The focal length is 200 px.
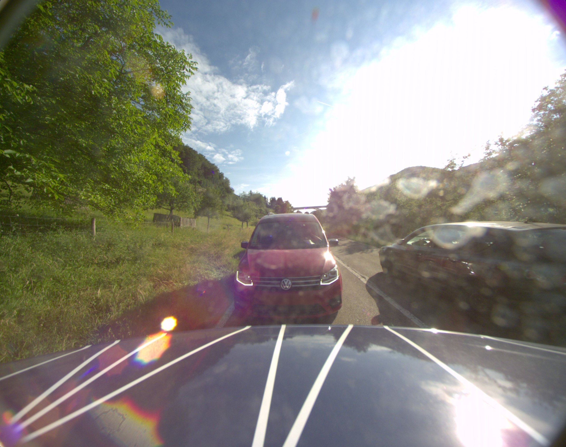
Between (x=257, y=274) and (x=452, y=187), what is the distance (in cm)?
2278

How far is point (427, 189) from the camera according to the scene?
17598 mm

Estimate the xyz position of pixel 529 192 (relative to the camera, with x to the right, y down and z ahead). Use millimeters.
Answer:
(7375, -990, 5970)

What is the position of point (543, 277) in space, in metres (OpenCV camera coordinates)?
(3.12, 0.62, 2.39)

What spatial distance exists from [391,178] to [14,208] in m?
29.4

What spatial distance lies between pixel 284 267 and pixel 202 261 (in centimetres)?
566

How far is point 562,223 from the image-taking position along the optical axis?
5.04 m

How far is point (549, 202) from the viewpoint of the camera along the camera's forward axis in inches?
210

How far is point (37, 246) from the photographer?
15.2ft

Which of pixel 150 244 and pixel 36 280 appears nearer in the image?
pixel 36 280

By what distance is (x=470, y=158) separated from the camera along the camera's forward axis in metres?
8.02

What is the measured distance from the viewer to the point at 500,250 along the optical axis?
2.74 m

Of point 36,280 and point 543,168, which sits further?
point 543,168

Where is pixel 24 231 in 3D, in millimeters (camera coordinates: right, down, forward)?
(-7994, 162, 6120)

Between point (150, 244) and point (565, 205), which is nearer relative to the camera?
point (565, 205)

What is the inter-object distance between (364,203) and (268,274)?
2502 centimetres

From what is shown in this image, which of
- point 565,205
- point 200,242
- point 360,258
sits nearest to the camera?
point 565,205

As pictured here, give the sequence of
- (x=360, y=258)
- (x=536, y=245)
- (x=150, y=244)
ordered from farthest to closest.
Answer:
(x=360, y=258) > (x=150, y=244) > (x=536, y=245)

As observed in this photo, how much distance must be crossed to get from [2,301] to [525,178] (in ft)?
37.2

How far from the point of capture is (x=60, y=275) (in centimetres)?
430

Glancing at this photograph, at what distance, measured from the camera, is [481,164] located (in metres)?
7.73

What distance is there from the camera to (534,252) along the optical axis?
247 centimetres

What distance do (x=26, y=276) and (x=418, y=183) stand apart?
2366cm
